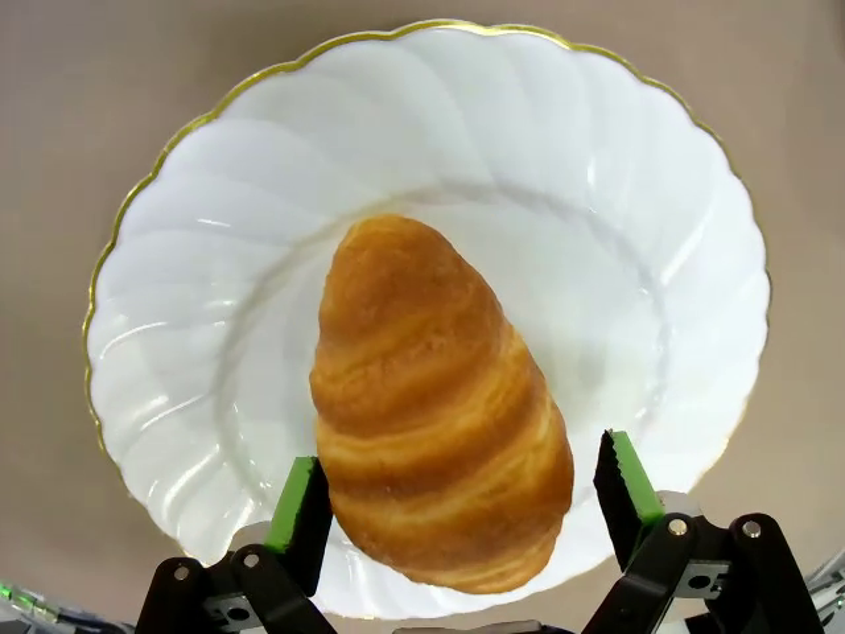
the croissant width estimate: 6 centimetres
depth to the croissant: 10 centimetres
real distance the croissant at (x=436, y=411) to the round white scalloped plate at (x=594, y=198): 6 centimetres
